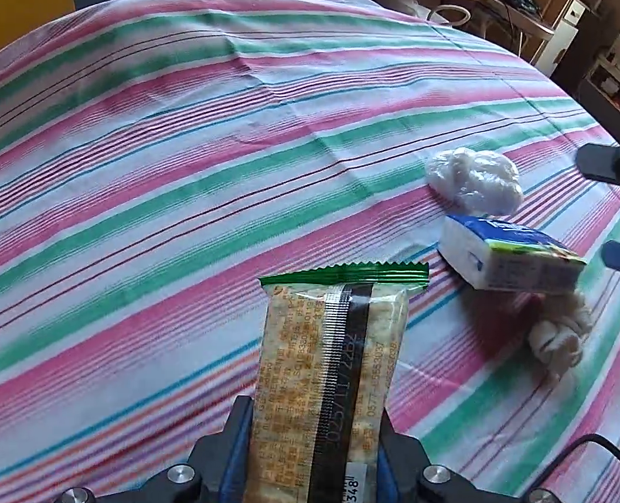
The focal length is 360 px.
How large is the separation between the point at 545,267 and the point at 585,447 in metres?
0.12

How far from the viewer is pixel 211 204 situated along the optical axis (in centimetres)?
20.1

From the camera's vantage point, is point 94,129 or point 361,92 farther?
point 361,92

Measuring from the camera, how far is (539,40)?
1.39 metres

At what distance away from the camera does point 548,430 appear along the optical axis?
0.15 meters

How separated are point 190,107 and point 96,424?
0.726 ft

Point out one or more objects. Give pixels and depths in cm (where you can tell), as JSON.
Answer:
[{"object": "black cable", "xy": [593, 438]}, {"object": "striped tablecloth", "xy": [110, 182], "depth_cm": 19.8}, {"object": "green-edged snack bar packet", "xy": [332, 410], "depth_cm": 9.3}, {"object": "tissue pack", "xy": [508, 255], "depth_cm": 16.5}]

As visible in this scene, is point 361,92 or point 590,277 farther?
point 361,92

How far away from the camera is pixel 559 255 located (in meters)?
0.17

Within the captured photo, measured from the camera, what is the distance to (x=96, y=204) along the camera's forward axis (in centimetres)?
18.8

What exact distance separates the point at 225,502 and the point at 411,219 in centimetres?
19.2

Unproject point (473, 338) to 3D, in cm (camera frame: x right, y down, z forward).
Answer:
(9.0, 4.5, 17.9)

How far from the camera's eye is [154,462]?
12.0 centimetres

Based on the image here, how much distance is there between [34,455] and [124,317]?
8.2cm

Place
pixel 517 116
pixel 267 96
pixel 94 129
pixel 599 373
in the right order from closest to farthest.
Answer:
pixel 599 373, pixel 94 129, pixel 267 96, pixel 517 116

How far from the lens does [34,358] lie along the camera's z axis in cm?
13.2

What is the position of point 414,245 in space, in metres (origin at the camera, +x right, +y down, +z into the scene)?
(0.062, -0.005, 0.208)

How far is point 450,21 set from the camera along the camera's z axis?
874mm
